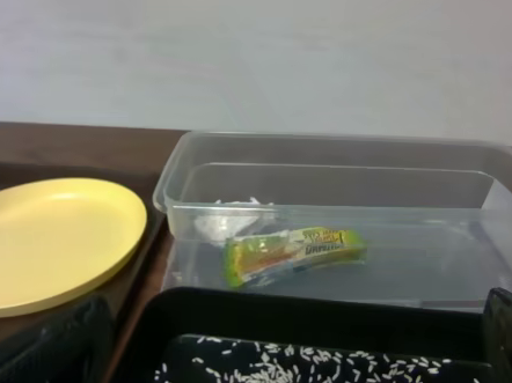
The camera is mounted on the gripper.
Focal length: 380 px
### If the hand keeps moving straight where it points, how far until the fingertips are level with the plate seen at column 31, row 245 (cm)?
about 22.0 cm

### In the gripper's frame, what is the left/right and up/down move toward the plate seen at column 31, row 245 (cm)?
24.2 cm to the left and 12.3 cm down

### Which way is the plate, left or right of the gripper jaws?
left

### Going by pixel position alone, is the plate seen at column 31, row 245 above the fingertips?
yes

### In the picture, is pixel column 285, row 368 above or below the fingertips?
below

